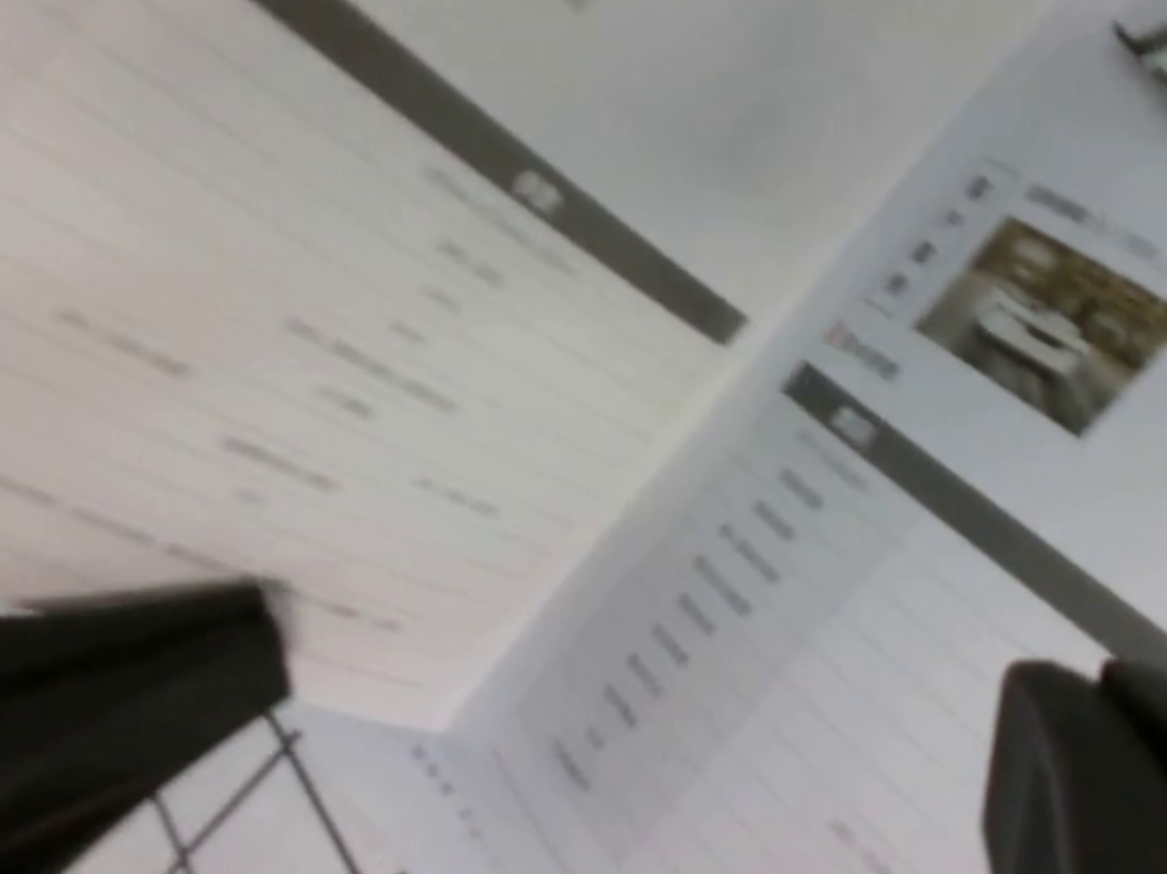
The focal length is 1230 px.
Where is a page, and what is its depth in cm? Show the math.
Position in the image: (978, 468)
Edge pixels: (781, 341), (1145, 660)
Span in pixels = √((1145 − 781)² + (660 − 341)²) = 484 px
Real span ≈ 8.6 cm
Depth = focal length × real span / span in pixels = 1230 × 8.6 / 484 = 21.9 cm
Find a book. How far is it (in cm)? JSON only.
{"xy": [745, 366], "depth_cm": 24.2}
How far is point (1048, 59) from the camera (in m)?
0.232
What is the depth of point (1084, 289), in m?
0.212
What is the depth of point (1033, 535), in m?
0.205
